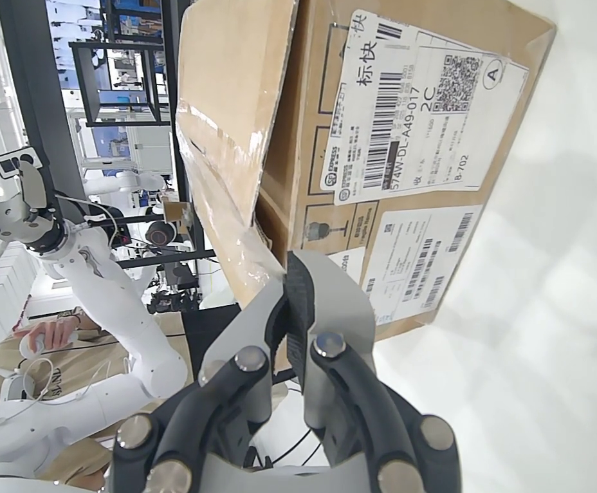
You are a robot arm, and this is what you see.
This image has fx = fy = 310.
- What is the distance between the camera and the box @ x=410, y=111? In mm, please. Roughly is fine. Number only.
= 158
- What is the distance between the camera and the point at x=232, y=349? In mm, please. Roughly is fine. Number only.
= 91
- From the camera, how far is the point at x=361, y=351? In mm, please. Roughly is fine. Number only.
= 87
